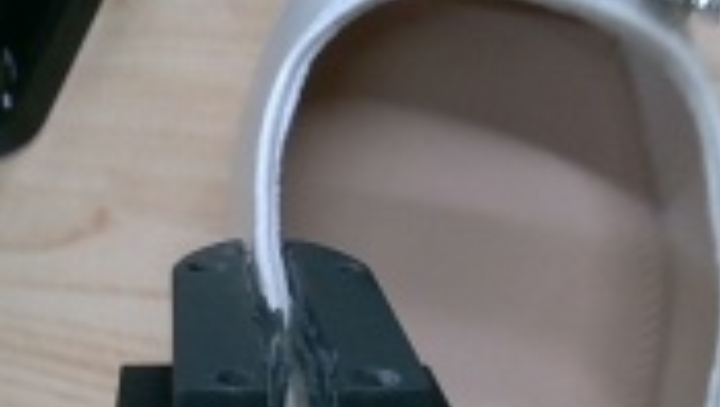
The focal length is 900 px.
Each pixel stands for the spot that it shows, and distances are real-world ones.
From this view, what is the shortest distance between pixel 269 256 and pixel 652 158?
9.0 centimetres

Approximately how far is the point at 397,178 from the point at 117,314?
0.063 m

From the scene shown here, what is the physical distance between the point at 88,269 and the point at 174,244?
0.065 feet

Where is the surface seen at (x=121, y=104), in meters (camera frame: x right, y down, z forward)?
(-0.056, -0.023, 0.206)

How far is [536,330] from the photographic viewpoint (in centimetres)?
16.4

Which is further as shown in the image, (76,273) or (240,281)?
(76,273)

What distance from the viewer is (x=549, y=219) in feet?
0.564

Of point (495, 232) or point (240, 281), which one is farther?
point (495, 232)

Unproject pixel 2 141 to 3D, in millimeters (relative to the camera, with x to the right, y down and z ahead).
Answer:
(-83, -15, 199)

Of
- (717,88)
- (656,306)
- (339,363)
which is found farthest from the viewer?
(717,88)

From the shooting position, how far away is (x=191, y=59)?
0.210m

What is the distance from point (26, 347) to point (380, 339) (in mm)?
119

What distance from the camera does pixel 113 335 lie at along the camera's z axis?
0.178 metres

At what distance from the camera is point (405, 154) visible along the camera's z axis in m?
0.177

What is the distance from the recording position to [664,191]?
16.8cm

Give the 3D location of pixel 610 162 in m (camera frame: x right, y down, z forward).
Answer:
(0.044, -0.007, 0.173)

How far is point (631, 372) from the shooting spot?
6.12 inches

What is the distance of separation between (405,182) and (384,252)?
0.014 meters

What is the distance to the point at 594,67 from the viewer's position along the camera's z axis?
6.80 inches

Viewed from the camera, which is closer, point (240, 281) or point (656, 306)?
point (240, 281)

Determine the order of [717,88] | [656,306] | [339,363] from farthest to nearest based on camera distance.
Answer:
[717,88] → [656,306] → [339,363]

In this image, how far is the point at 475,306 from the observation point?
168 mm
